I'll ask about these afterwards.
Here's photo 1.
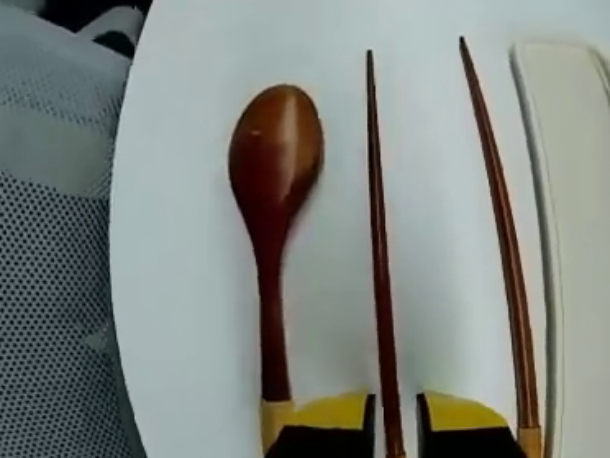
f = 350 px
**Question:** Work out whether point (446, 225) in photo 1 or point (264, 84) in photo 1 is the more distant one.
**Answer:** Point (264, 84) in photo 1.

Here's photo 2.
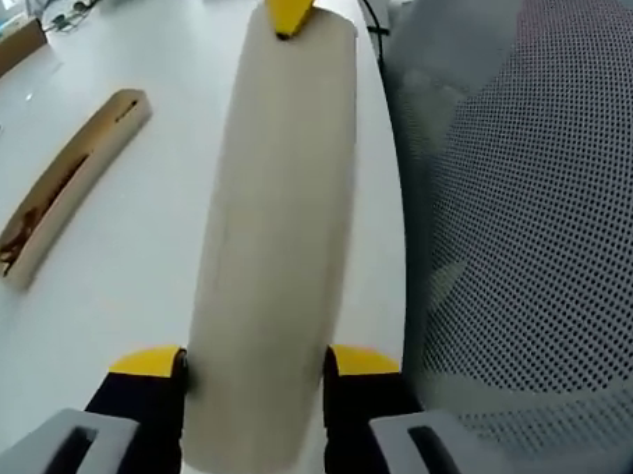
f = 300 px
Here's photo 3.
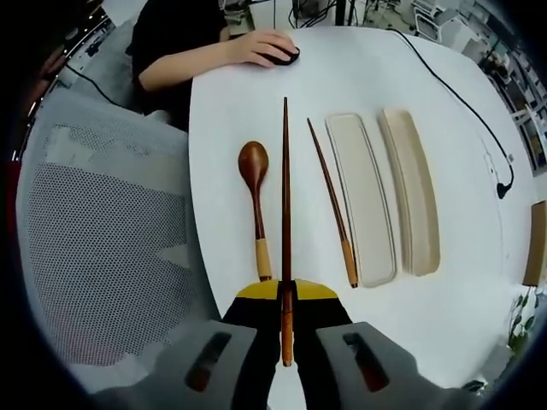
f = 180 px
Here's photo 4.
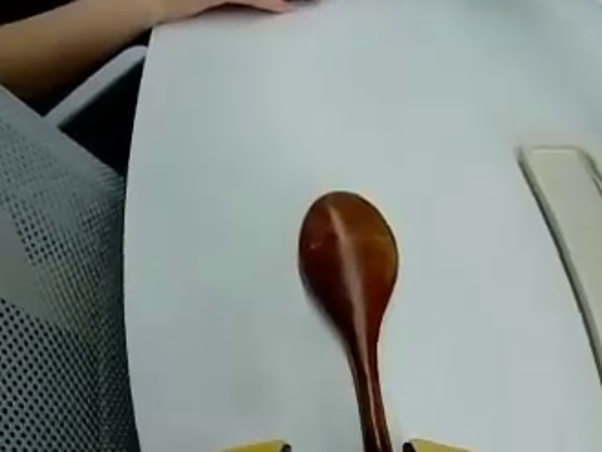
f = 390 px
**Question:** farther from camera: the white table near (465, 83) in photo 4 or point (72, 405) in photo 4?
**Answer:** The white table near (465, 83) in photo 4.

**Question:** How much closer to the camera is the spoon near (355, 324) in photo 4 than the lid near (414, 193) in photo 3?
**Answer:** 5.1 cm.

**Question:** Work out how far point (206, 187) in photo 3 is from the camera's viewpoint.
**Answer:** Roughly 23.8 cm.

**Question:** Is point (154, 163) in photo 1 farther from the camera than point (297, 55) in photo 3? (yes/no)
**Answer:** No.

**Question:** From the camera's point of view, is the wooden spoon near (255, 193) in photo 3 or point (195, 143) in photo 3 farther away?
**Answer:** Point (195, 143) in photo 3.

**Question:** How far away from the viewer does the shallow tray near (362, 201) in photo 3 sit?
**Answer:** Roughly 21.0 cm.

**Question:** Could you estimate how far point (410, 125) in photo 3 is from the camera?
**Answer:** Roughly 20.1 cm.

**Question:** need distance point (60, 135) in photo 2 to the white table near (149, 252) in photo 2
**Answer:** Roughly 23.1 cm.

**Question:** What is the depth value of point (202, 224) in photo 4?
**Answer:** Roughly 18.0 cm.

